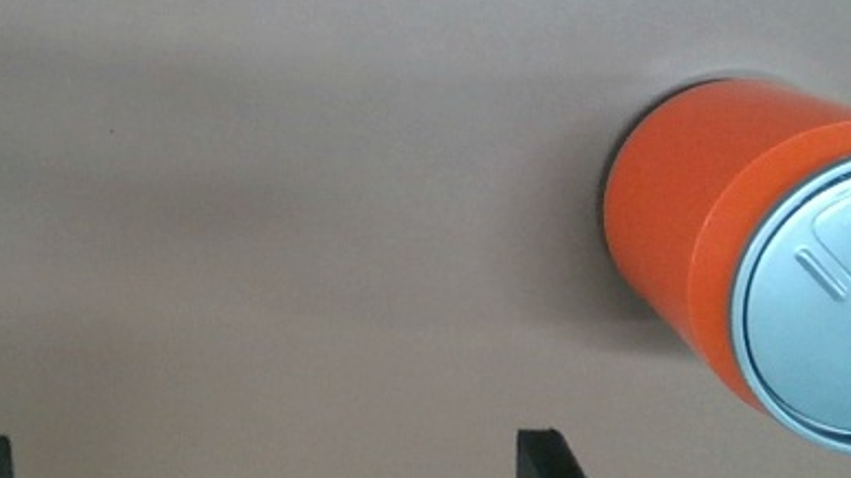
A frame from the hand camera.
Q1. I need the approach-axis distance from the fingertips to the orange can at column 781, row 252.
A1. about 10.1 in

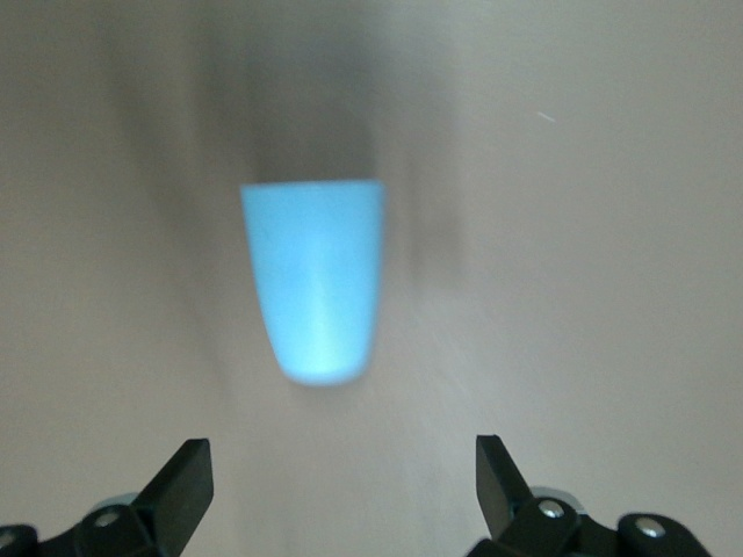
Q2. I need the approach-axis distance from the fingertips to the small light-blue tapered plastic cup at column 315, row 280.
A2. about 2.5 in

